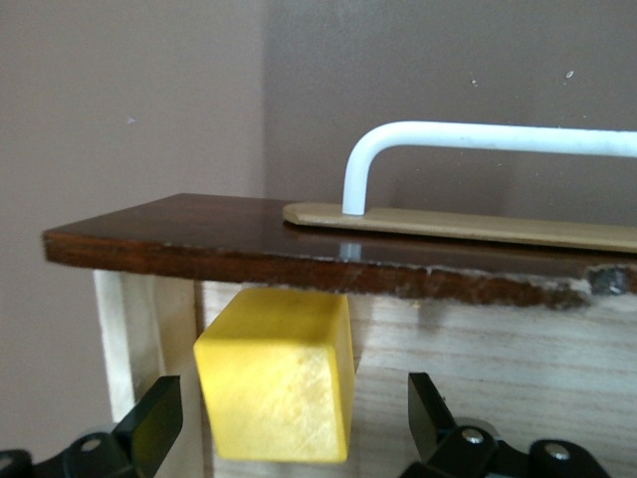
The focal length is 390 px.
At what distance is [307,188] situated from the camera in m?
0.267

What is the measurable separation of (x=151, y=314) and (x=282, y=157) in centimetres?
15.1

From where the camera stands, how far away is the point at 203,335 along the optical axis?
0.131 m

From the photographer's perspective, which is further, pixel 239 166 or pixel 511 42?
pixel 239 166

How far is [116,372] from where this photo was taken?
133mm

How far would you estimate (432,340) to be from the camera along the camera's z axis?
0.564 ft

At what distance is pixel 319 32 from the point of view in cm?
23.8

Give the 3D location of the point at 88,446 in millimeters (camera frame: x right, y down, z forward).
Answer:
(-62, 55, 101)

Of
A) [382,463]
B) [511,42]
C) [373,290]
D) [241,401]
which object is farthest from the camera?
[511,42]

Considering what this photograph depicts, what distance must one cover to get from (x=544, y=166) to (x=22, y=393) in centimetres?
49.2

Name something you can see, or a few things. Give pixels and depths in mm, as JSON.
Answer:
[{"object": "yellow block", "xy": [278, 373], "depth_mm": 126}, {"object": "white U-shaped handle", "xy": [478, 144], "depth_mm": 117}]

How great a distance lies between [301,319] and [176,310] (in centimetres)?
5.7

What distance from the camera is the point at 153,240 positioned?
0.101 metres

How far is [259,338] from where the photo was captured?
127 millimetres

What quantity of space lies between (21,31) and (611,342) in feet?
1.289

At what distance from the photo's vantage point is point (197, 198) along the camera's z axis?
168 mm

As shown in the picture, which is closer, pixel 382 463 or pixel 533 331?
pixel 533 331

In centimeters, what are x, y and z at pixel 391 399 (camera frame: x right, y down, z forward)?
(3.4, 7.7, 18.5)
